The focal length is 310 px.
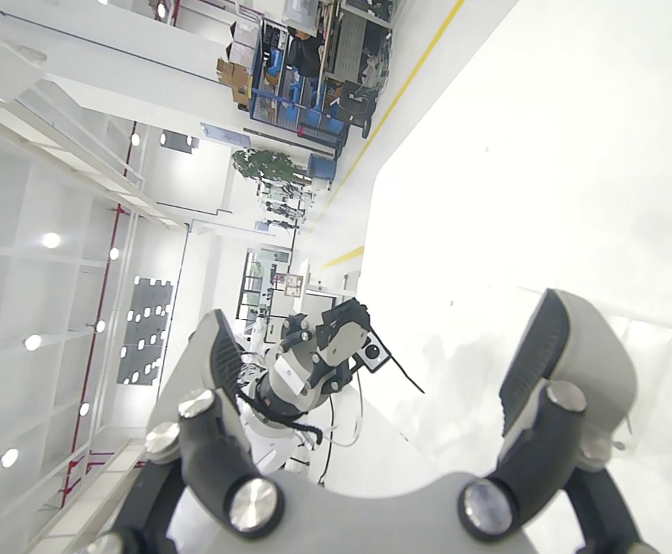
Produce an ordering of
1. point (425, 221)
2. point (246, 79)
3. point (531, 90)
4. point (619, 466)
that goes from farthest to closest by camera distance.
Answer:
point (246, 79) > point (425, 221) > point (531, 90) > point (619, 466)

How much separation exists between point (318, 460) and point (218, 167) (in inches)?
239.60

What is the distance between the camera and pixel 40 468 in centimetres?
590.3

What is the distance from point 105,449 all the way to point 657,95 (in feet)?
29.33

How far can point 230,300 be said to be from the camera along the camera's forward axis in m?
7.04

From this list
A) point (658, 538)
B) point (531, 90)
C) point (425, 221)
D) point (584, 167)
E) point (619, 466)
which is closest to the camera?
point (658, 538)

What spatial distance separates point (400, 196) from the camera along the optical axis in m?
0.67

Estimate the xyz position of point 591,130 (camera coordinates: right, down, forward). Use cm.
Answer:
(21.8, -12.4, 23.9)

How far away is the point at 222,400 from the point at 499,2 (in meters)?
2.30

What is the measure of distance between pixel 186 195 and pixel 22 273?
2.85 metres

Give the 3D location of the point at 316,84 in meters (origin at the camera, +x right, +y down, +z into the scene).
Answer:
(-0.236, -2.758, 4.611)

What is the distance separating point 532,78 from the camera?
0.32 metres

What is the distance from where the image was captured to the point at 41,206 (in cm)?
567.7

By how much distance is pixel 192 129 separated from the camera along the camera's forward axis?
17.443 feet

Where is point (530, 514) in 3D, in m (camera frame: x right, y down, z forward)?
(0.039, 0.048, 0.056)

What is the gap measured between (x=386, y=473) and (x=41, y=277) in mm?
6479

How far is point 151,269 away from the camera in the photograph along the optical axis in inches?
279.57

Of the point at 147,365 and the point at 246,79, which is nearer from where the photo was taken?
the point at 246,79

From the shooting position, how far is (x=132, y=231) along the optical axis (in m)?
7.07

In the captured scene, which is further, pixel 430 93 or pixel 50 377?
pixel 50 377

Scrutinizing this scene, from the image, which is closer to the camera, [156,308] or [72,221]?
[72,221]

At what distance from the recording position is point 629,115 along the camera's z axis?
0.21 metres

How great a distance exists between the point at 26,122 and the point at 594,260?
21.262ft
